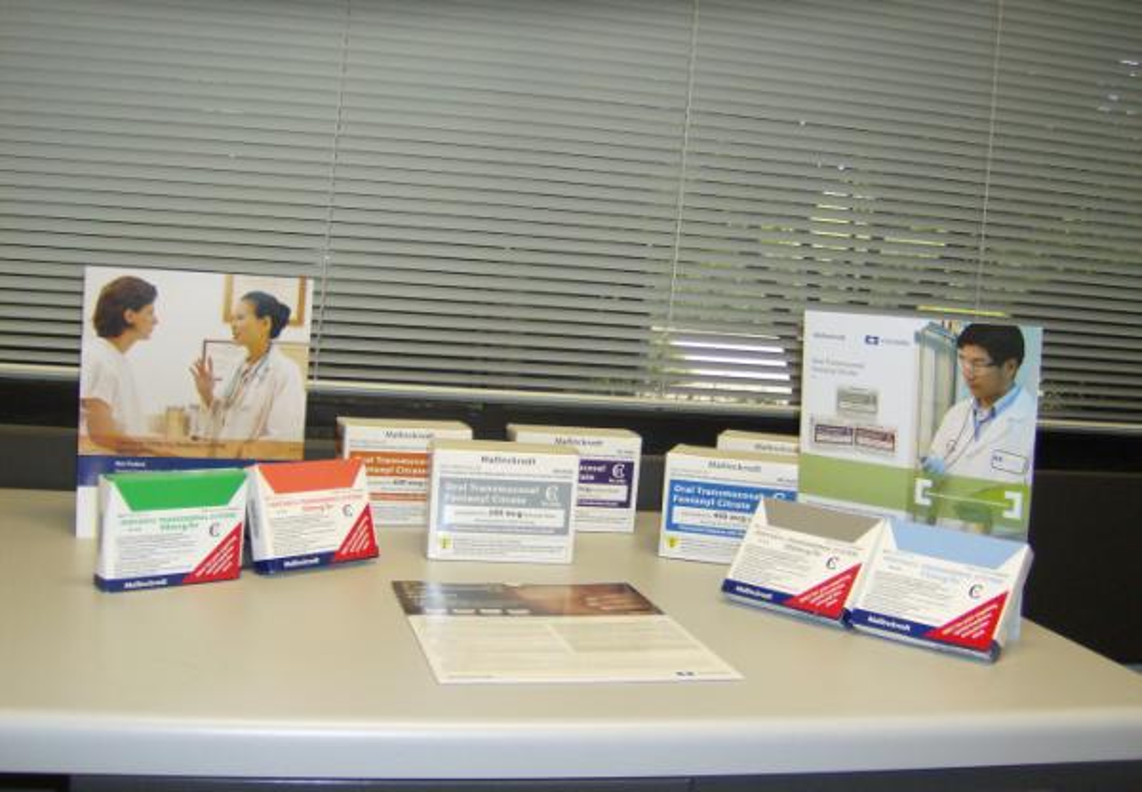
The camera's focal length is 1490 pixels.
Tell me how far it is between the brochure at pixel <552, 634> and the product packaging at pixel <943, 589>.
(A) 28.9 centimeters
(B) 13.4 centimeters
(A) 28.9 centimeters
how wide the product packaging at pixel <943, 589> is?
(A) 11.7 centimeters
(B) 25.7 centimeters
(A) 11.7 centimeters
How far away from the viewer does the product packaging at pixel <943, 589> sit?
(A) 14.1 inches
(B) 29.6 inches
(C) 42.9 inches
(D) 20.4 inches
(C) 42.9 inches
